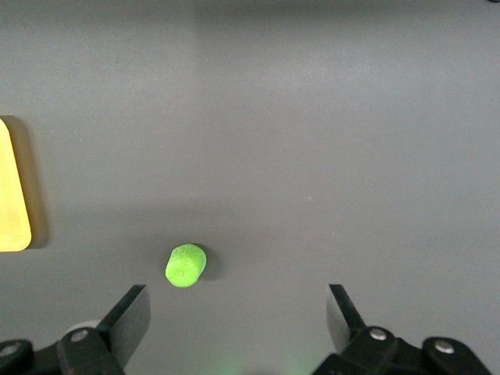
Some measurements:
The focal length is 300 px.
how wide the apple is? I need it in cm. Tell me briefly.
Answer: About 6.6 centimeters.
